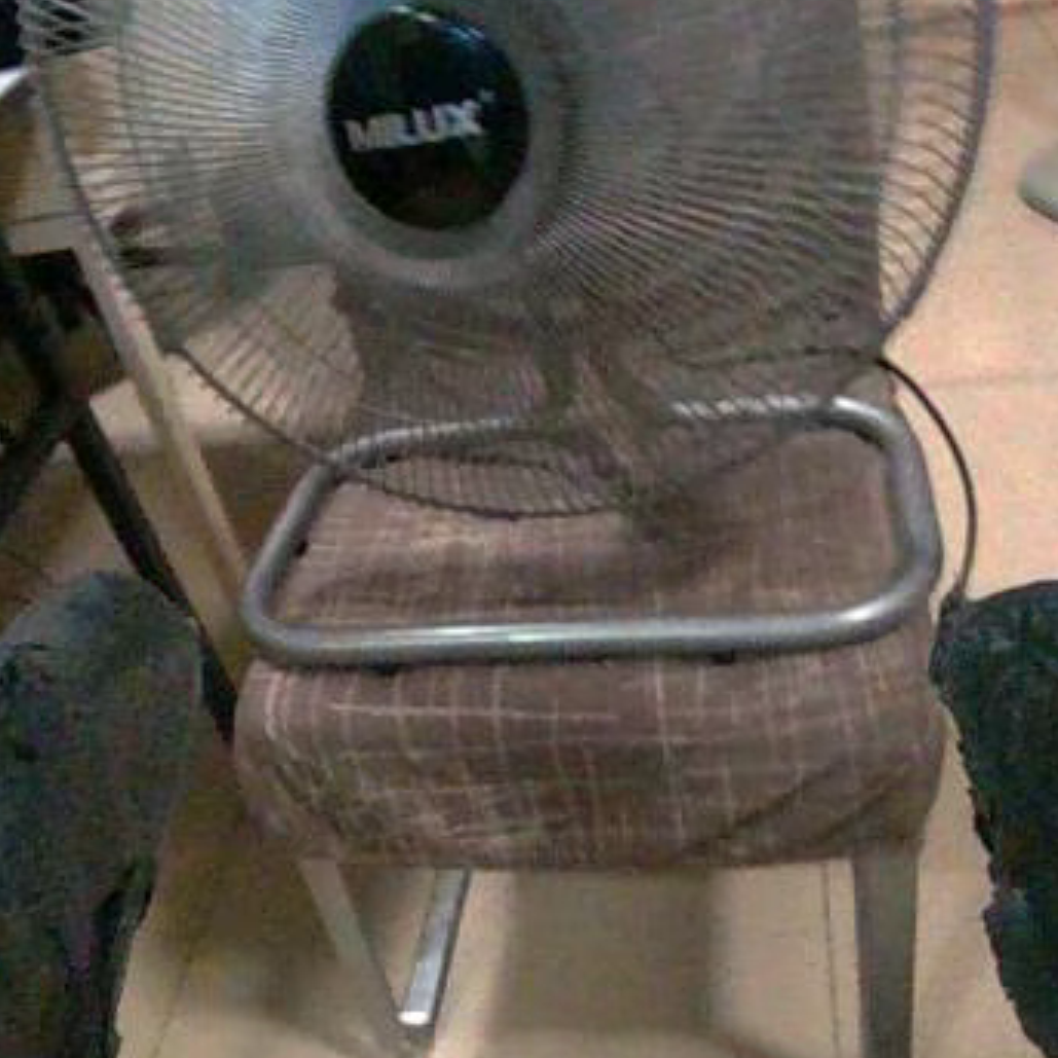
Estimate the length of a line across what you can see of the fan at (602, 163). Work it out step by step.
Physical span: about 38.8 cm
Edges: (69, 163), (970, 163)
Span in pixels = 970 - 69 = 901 px
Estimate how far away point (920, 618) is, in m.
0.605
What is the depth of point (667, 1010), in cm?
88.4
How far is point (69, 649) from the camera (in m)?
0.084
